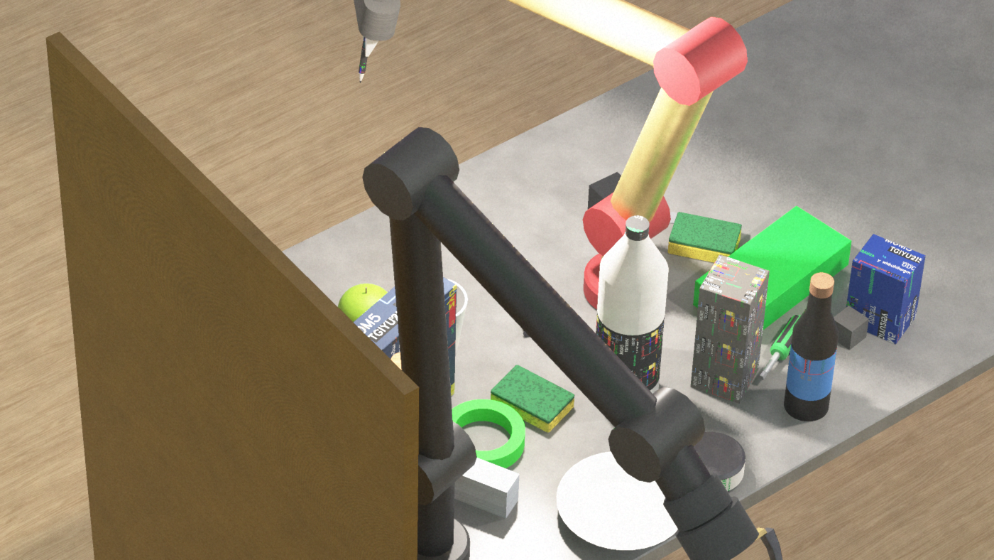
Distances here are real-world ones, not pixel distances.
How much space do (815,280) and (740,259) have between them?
30.0 cm

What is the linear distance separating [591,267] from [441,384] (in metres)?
0.623

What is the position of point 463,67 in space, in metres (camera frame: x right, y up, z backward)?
(-0.063, 0.405, -6.306)

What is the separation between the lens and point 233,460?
414.3 centimetres

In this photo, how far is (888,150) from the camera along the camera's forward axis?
15.622 feet

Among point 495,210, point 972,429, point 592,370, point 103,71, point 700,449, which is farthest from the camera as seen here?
point 103,71

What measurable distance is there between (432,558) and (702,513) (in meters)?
0.534

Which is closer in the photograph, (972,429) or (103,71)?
(972,429)

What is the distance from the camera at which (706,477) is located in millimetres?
3730

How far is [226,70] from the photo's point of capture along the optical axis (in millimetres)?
6284

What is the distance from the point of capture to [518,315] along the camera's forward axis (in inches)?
146.90

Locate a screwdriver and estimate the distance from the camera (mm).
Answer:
[780,346], 4436 mm

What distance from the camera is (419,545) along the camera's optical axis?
4134mm

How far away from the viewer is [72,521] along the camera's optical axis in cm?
546.1

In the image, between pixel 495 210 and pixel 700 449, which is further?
pixel 495 210

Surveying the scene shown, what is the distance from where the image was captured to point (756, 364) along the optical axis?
441.8 centimetres

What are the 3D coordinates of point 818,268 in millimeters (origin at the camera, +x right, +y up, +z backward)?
(440, 16, -4523)

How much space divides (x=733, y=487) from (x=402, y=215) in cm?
75.4

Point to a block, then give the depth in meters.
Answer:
(488, 488), 4.216 meters
